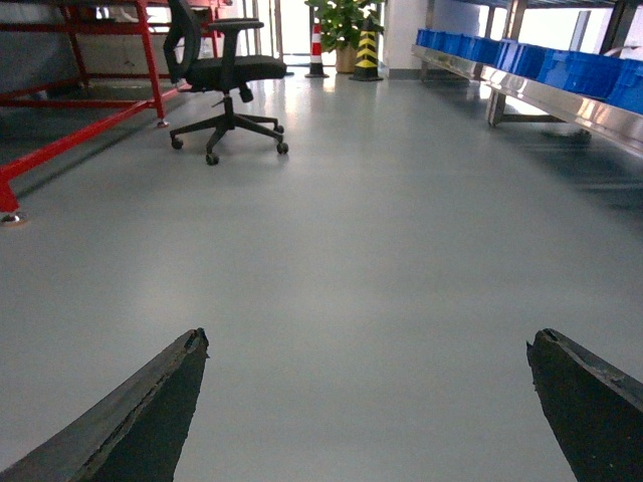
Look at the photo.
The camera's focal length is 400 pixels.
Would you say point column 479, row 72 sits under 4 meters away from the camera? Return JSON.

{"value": true}

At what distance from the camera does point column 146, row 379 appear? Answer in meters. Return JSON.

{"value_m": 0.080}

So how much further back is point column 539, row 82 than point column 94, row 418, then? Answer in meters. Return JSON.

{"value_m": 1.743}

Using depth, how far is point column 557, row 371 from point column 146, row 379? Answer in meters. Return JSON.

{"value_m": 0.086}

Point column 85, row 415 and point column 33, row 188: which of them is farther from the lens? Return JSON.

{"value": "point column 33, row 188"}

